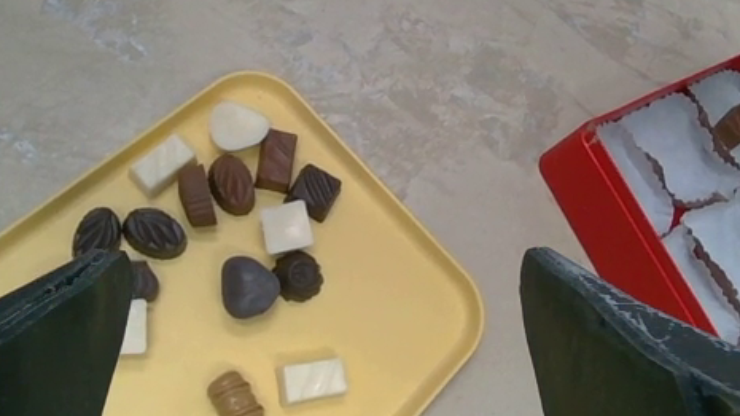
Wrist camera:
Should a rope on the red box located at (603, 214) be pulled leftwards to centre it in the frame?
(A) no (B) yes
(B) yes

Would lifting the red box located at (603, 214) straight up in the picture leave it on the right side of the image?
(A) yes (B) no
(A) yes

